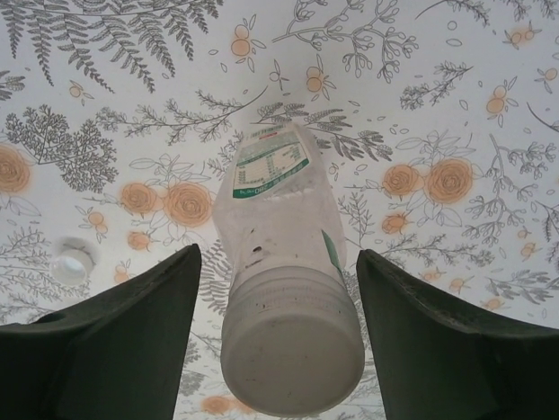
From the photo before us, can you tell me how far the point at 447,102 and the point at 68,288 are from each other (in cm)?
36.1

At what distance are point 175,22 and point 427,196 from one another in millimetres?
233

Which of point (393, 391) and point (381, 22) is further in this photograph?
point (381, 22)

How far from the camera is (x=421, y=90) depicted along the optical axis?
0.26 metres

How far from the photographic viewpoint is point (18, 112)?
26.2 centimetres

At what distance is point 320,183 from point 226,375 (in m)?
0.10

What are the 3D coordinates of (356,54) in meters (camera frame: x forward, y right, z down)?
(0.250, 0.055, -0.111)

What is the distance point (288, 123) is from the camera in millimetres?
264

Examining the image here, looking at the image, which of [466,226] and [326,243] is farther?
[466,226]

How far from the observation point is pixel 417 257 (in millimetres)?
317

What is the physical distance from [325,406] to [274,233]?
58 millimetres

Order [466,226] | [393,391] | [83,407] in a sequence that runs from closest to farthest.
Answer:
1. [83,407]
2. [393,391]
3. [466,226]

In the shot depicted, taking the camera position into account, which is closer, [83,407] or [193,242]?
[83,407]

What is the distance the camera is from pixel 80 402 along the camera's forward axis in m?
0.07

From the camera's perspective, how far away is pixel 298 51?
0.815 ft

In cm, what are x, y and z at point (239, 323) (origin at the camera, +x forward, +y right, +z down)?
(9.5, -1.1, 3.1)

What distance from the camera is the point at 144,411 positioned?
0.09 m

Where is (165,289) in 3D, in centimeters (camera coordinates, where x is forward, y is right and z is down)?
(10.6, -3.4, 2.4)

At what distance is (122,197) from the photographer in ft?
0.95

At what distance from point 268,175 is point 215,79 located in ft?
0.40

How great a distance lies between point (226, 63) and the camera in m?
0.25

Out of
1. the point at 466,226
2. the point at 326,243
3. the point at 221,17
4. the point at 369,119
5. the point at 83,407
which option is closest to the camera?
the point at 83,407

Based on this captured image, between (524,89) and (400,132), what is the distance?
3.76 inches
